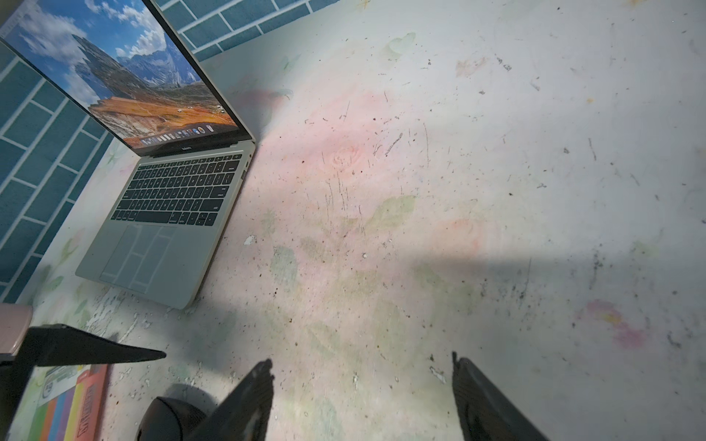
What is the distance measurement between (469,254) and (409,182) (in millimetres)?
81

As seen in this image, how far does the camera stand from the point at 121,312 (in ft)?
1.10

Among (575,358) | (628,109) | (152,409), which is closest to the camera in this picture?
(575,358)

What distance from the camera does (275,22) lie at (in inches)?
18.82

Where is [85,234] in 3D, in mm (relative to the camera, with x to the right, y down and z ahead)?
(-518, 10, 474)

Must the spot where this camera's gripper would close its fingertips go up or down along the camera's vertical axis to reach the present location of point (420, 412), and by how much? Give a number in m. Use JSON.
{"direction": "down", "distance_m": 0.061}

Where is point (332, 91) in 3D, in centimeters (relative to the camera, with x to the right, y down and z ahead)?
(-3.1, -17.0, 33.0)

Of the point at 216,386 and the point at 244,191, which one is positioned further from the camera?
the point at 244,191

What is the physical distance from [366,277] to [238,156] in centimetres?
25.1

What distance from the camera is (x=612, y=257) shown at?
152 mm

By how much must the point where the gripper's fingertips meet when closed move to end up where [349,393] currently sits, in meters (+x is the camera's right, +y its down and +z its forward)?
(-0.006, 0.063, 0.087)

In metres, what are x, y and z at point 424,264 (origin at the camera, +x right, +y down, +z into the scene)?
(0.054, 0.027, 0.197)

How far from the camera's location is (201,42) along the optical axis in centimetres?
53.8

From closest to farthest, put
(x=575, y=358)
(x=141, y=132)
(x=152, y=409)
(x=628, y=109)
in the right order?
(x=575, y=358), (x=628, y=109), (x=152, y=409), (x=141, y=132)

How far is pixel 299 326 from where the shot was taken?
22.0 centimetres

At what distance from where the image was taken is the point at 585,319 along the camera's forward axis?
0.15m

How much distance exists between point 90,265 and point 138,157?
219mm

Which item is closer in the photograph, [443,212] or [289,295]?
[443,212]

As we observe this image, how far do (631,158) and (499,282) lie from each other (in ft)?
0.39

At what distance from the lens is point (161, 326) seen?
292 mm

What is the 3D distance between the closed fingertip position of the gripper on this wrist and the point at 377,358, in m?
0.10

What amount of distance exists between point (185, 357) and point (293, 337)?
0.443 ft

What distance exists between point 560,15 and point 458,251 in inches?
9.37

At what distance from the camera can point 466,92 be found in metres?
0.24

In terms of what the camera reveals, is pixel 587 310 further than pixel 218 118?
No

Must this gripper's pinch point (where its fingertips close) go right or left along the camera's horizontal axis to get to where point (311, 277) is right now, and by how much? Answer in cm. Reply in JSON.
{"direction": "left", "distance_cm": 4.3}

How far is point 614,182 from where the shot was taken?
6.53 inches
